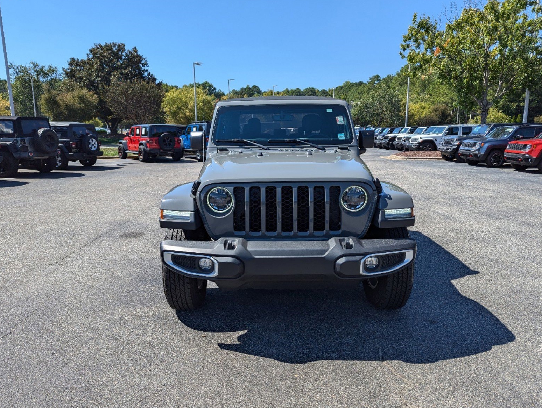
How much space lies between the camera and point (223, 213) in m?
3.27

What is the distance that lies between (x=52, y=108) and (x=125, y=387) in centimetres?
4790

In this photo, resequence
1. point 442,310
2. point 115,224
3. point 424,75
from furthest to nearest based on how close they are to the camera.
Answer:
1. point 424,75
2. point 115,224
3. point 442,310

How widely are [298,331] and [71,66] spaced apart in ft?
188

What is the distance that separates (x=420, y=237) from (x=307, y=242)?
3689 millimetres

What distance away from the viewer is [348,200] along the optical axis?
3275 mm

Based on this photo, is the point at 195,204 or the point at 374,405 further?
the point at 195,204

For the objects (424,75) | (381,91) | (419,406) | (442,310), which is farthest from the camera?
(381,91)

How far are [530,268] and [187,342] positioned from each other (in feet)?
13.2

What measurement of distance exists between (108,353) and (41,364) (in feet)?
1.43

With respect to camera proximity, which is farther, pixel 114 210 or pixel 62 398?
pixel 114 210

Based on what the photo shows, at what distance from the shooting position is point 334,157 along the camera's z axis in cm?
393

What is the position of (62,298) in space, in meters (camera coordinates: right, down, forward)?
(-2.02, 0.92, 4.16)

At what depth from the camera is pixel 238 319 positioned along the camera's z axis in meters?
3.72

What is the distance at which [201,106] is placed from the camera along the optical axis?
5882cm

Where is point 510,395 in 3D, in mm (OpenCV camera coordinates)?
(1457, 1164, 2608)

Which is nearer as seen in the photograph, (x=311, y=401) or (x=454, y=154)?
(x=311, y=401)

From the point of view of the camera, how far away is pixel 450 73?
25757 mm

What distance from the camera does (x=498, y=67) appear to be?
2421 cm

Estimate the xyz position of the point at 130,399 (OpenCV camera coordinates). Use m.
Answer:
(-0.85, 1.19, 2.61)

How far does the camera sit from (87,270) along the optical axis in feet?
16.3

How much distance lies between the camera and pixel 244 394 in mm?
2649

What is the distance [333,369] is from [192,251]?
127 cm
